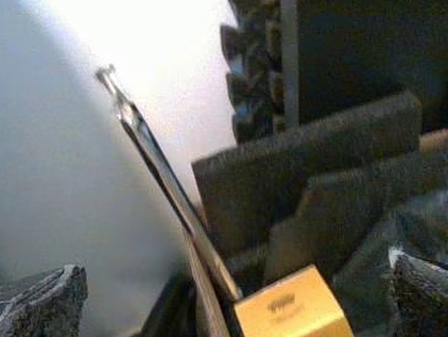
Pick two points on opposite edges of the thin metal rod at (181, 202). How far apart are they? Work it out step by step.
Actual span ~ 27.8 cm
Edge pixels: (100, 68), (239, 299)
Span in pixels = sqrt((239 - 100)**2 + (299 - 68)**2) = 270 px
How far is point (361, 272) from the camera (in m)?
0.540
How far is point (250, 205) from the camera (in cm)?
52.3
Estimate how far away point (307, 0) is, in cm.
42.9
